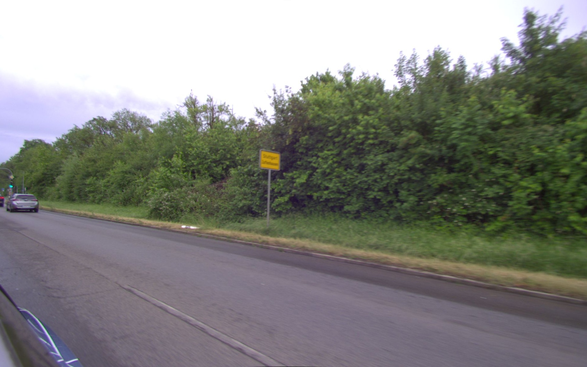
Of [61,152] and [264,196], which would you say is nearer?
[264,196]

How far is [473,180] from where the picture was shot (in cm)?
978

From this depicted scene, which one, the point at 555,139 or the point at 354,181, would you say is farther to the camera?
the point at 354,181

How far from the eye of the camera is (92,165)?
109 feet

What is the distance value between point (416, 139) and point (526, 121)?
9.79ft

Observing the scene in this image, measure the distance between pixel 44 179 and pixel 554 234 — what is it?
186 ft

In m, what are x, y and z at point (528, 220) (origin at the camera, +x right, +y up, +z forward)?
(6.74, -1.05, 8.59)

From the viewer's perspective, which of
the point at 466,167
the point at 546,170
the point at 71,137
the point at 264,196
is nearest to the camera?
the point at 546,170

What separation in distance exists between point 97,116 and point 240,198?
4707 centimetres

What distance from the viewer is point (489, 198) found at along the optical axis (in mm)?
8838

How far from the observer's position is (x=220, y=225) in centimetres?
1358

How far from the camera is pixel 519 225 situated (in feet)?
27.7

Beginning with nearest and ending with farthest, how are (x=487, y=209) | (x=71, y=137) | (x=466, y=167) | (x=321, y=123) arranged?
(x=487, y=209) < (x=466, y=167) < (x=321, y=123) < (x=71, y=137)

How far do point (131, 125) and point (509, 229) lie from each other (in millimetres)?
51952

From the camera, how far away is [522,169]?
8.48 meters

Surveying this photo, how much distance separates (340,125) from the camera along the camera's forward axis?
1166 centimetres

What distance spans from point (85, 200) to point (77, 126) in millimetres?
22766

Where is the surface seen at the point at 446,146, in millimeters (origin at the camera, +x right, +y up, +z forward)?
(4928, 1085, 9548)

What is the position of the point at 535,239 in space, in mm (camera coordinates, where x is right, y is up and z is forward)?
(5716, -1293, 7072)

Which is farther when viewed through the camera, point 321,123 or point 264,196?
point 264,196

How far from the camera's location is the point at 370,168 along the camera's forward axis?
11.2m

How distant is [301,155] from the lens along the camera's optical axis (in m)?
13.8

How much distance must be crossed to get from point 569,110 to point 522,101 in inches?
67.6
